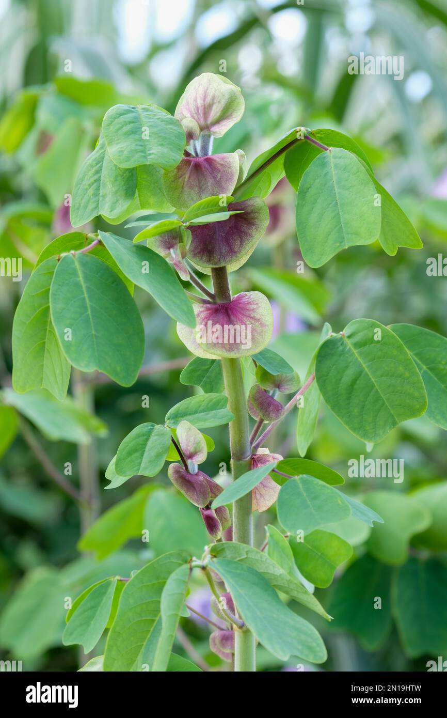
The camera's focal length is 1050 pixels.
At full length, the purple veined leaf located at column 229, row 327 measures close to 3.3 cm.
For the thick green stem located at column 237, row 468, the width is 0.7 cm.
